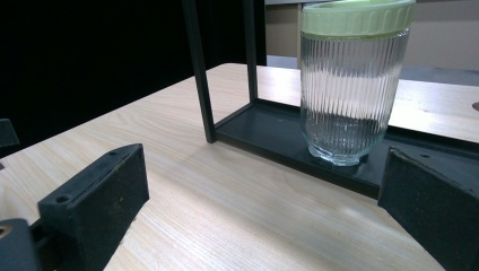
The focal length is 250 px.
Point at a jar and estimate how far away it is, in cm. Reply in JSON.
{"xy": [350, 85], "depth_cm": 18.6}
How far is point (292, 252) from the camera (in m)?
0.185
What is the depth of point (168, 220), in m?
0.225
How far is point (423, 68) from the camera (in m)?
1.346
